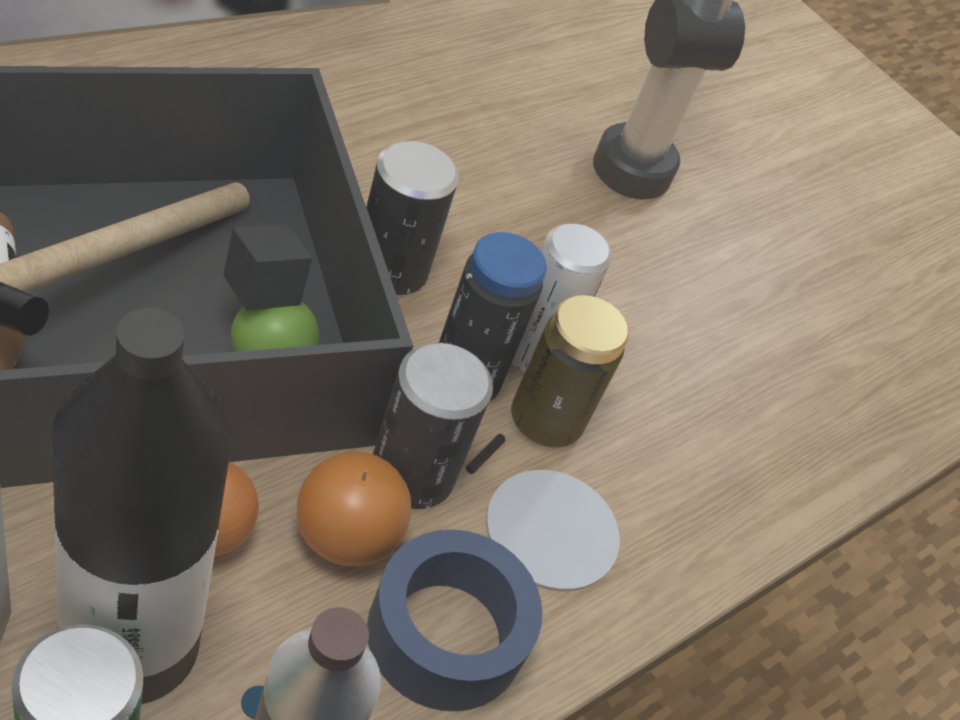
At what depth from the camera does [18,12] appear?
44.99 inches

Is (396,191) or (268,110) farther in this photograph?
(268,110)

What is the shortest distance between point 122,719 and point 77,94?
20.60 inches

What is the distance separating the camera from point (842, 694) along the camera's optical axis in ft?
6.137

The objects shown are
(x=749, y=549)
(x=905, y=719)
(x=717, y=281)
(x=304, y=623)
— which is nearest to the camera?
(x=304, y=623)

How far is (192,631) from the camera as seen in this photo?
0.735 m

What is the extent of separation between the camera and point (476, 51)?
1290 mm

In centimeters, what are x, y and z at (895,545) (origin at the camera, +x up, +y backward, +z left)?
(-31.7, -208.6, -70.9)

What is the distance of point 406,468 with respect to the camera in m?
0.867

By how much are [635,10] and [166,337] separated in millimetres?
998

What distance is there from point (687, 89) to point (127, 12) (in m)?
0.542

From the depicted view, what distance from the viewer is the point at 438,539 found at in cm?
83.9

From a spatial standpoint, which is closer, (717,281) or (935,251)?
(717,281)

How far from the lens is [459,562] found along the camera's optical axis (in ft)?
2.781

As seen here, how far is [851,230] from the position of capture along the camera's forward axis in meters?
1.253

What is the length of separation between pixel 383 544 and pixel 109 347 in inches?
10.80

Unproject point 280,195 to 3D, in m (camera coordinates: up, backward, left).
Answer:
(0.145, -1.078, 0.176)
